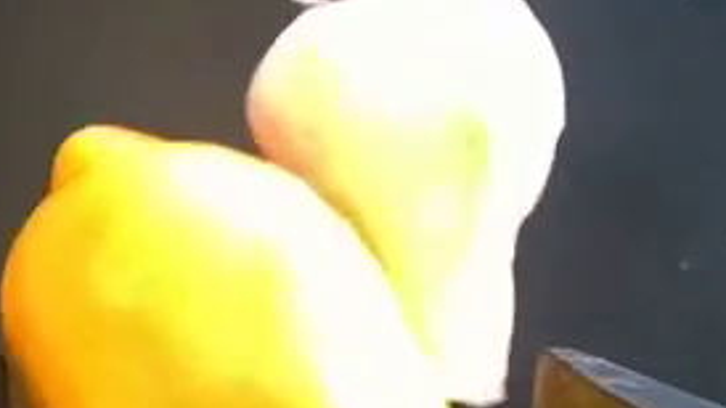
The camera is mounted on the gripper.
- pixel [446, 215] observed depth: 4 inches
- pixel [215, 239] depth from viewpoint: 4 inches
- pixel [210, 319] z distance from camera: 4 inches
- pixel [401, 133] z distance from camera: 4 inches
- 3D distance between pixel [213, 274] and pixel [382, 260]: 1 inch
